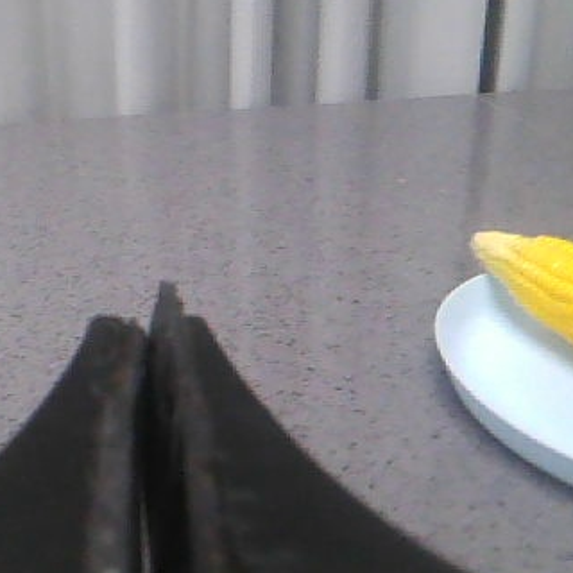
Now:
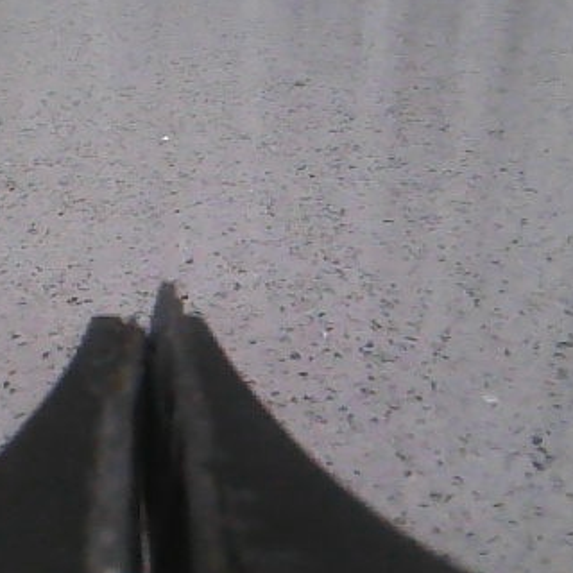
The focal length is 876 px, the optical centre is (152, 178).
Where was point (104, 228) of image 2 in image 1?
out of view
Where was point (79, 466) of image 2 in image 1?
on the gripper
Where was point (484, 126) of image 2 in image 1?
[321, 337]
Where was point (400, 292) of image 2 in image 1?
hidden
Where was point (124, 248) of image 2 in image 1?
hidden
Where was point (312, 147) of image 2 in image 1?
hidden
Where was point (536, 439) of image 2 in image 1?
out of view
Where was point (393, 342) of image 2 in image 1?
out of view
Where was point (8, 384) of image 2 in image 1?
out of view
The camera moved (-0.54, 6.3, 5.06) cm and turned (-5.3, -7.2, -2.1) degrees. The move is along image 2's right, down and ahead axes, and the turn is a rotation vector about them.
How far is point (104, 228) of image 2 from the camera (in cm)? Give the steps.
Match in image 1: out of view, so can't triangulate
Estimated depth ≈ 29.7 cm
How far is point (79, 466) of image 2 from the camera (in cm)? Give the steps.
Match in image 1: it moves with the camera, so can't triangulate
Estimated depth ≈ 7.8 cm
